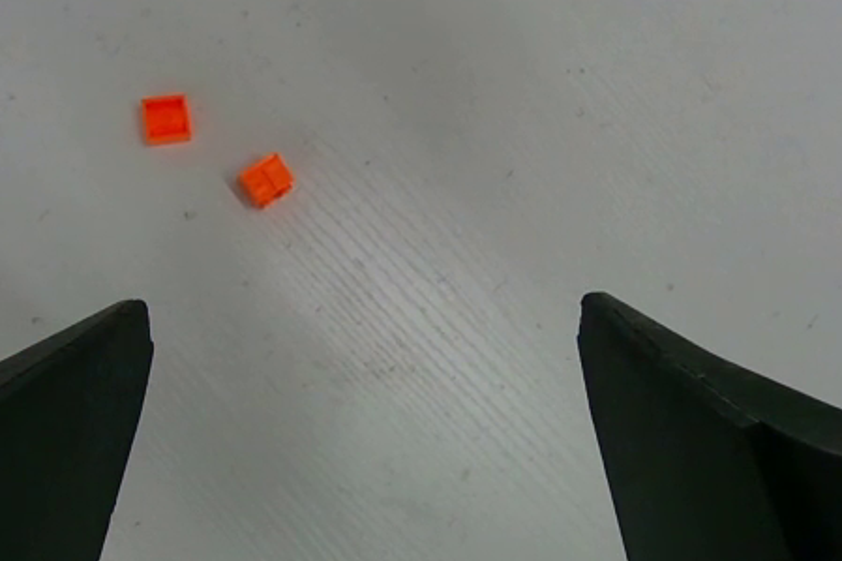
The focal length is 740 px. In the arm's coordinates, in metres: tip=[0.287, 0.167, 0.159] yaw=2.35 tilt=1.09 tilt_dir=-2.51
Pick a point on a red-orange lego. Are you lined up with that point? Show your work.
Red-orange lego: pixel (167, 117)
Going straight down, the gripper lands at: (286, 338)
Error right in the picture: about -0.046 m
Error up in the picture: about 0.080 m
Picture right, in the arm's axes = (cos(yaw), sin(yaw)) = (cos(2.35), sin(2.35)) = (-0.703, 0.711)
Picture up, in the arm's axes = (-sin(yaw), cos(yaw)) = (-0.711, -0.703)
Move = error right * picture right + error up * picture up = -0.046 * (-0.703, 0.711) + 0.080 * (-0.711, -0.703) = (-0.025, -0.089) m
Target = tip + move = (0.287, 0.167) + (-0.025, -0.089) = (0.262, 0.078) m
Length of the move = sqrt((-0.025)^2 + (-0.089)^2) = 0.092 m
Lined up (within 0.02 m)? 0.092 >= 0.02, so no
